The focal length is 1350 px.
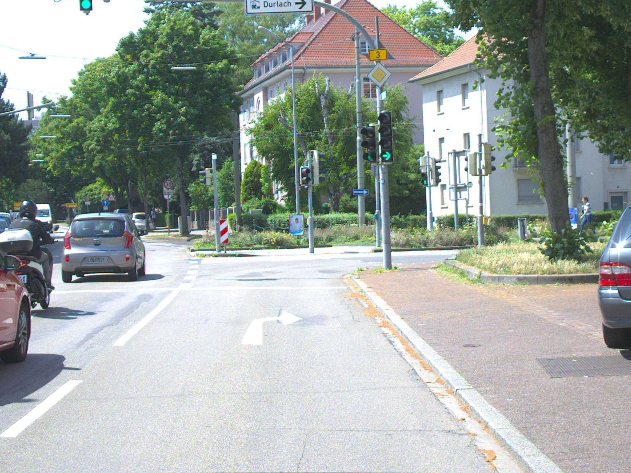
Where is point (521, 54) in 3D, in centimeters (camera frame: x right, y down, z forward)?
(363, -317, 2384)

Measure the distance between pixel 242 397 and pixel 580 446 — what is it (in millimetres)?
3543

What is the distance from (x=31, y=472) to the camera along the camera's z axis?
317 inches

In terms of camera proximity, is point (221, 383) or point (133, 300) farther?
point (133, 300)

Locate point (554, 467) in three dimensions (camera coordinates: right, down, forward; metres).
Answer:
(1.38, 1.33, 7.83)

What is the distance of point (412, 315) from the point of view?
18.3m

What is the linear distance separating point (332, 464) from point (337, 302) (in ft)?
44.4

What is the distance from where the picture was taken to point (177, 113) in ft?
249

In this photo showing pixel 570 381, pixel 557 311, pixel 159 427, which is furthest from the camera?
pixel 557 311

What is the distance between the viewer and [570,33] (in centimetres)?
2544

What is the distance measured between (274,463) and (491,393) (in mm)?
3306

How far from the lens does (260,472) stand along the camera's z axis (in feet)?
26.1

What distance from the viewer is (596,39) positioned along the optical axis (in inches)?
1146

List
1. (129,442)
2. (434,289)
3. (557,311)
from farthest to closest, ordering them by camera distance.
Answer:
(434,289) → (557,311) → (129,442)

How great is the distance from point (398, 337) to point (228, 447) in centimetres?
751

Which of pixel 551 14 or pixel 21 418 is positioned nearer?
pixel 21 418

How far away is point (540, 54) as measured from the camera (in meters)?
24.0

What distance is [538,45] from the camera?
24.1 m

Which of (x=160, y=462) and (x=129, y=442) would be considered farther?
(x=129, y=442)

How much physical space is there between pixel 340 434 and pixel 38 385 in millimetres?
3692

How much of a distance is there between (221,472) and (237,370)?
4.91 meters

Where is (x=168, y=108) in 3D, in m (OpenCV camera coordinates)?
(-8.36, -7.25, 76.83)

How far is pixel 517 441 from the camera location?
8754 mm
